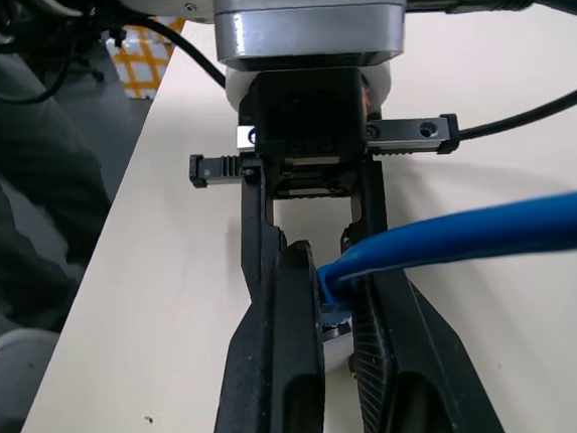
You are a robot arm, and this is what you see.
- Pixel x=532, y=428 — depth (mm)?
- 124 mm
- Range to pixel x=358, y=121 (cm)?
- 13 cm
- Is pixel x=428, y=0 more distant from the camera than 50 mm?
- yes
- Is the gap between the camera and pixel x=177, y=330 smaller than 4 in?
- no
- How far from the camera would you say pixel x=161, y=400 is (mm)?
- 142 mm
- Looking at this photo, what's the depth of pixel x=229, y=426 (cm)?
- 5 cm
